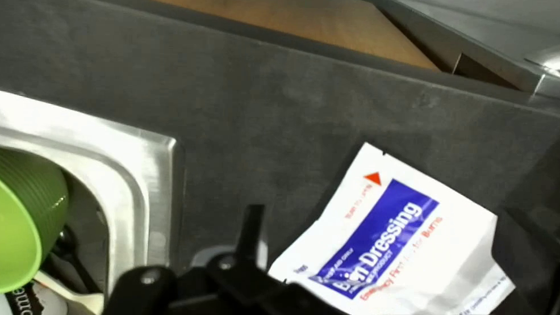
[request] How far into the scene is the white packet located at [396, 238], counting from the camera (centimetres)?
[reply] Maybe 24.3cm.
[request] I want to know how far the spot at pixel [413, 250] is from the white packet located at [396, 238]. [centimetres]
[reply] 1.4cm
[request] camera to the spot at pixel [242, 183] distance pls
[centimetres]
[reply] Roughly 24.5cm from the viewpoint.
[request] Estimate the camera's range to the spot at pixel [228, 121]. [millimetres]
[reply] The spot at pixel [228, 121] sits about 228mm away.
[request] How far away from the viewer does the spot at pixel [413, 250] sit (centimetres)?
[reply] Approximately 24.5cm.
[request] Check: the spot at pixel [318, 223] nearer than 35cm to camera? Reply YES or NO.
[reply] YES
